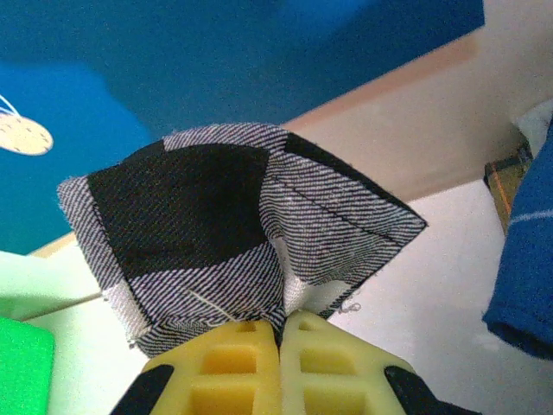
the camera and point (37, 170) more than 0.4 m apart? No.
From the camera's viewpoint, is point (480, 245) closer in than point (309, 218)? No.
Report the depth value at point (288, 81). 0.168 m.
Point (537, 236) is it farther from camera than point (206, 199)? Yes.
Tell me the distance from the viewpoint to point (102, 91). 0.164 m.
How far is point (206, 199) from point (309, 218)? 0.023 m.
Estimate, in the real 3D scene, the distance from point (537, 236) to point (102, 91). 0.194 m.
